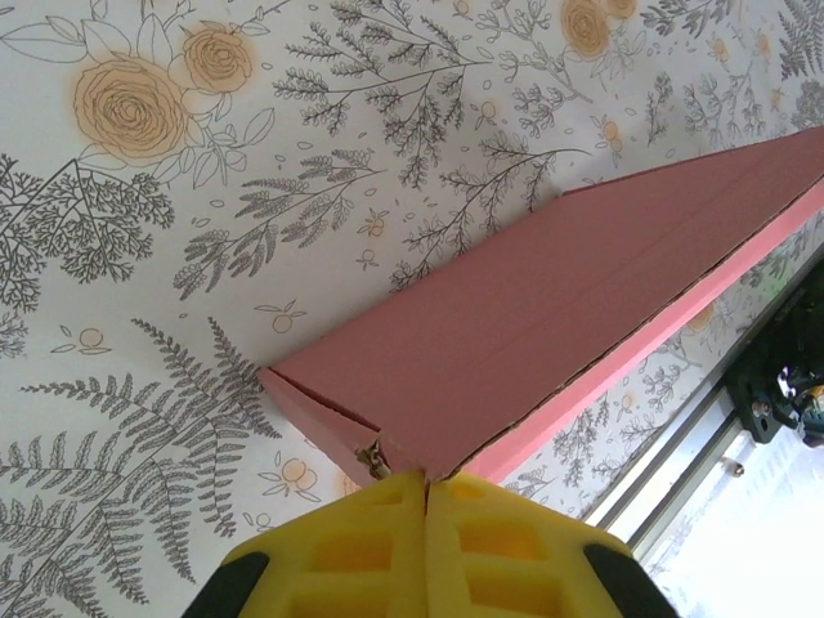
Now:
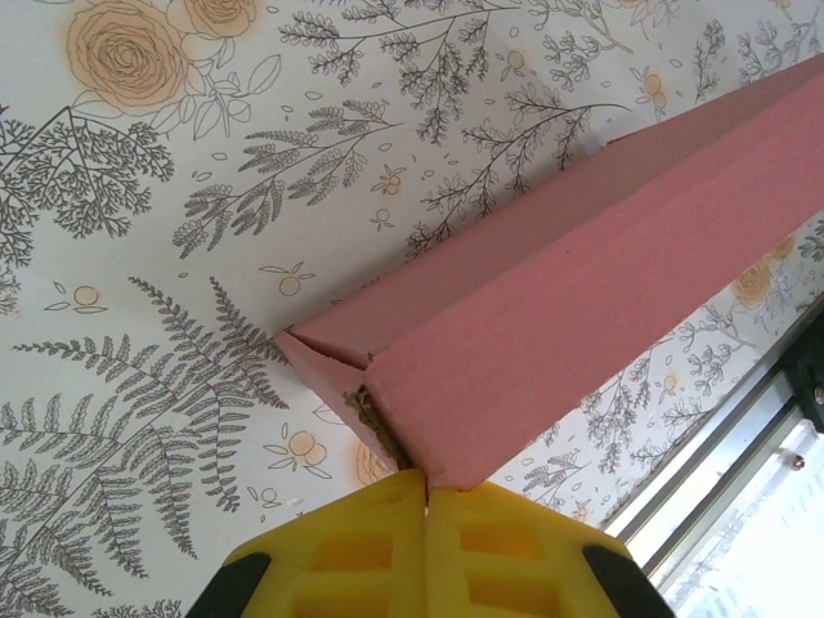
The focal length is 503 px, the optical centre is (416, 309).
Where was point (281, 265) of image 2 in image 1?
[274, 304]
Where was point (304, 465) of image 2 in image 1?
[296, 490]
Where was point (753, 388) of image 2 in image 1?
[700, 403]
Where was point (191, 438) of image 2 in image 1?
[190, 469]
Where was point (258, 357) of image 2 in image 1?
[253, 390]
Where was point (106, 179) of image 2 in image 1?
[110, 227]
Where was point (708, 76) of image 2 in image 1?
[659, 123]
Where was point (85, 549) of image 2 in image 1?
[89, 579]
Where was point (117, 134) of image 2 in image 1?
[121, 184]
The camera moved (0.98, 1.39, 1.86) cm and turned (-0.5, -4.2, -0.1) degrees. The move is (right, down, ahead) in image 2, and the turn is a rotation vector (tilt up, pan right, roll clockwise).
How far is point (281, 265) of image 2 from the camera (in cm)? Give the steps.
Match in image 1: (274, 304)
Lens distortion: small
With the camera's turn undone = (274, 304) rotated by (0.5, 4.2, 0.1) degrees = (313, 300)
Parallax in y = 300 − 265 = 35 px
Pixels from centre = 300 − 309 = -9 px
Depth = (focal length × move down − pixels from centre × move ahead) / parallax = (503 × 1.39 − (-9) × 1.86) / 35 = (699.17 − (-16.74)) / 35 = 715.91 / 35 = 20.5 cm
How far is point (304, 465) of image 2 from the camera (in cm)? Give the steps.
Match in image 1: (296, 490)
Lens distortion: small
With the camera's turn undone = (296, 490) rotated by (0.5, 4.2, 0.1) degrees = (334, 482)
Parallax in x = 334 − 304 = 30 px
Pixels from centre = 334 − 416 = -82 px
Depth = (focal length × move right − pixels from centre × move ahead) / parallax = (503 × 0.98 − (-82) × 1.86) / 30 = (492.94 − (-152.52)) / 30 = 645.46 / 30 = 21.5 cm
